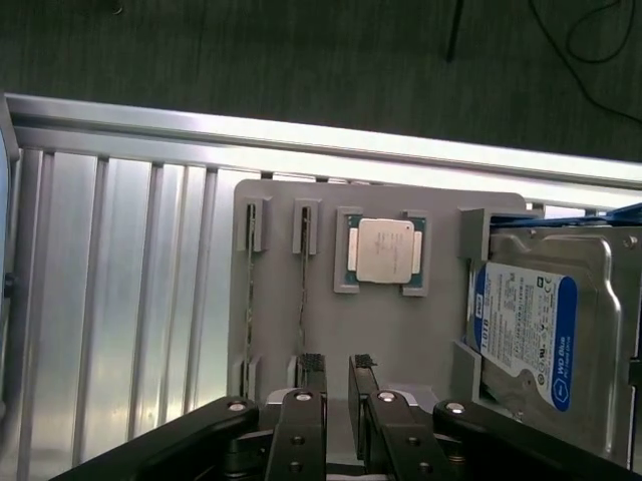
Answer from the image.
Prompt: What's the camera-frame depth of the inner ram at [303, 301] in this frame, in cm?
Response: 27.6

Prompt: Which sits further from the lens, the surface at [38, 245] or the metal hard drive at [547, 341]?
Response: surface at [38, 245]

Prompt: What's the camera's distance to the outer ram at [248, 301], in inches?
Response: 10.9

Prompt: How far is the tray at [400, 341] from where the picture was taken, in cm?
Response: 28.1

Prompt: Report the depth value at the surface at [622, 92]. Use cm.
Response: 114.9

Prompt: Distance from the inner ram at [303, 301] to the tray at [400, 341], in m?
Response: 0.075

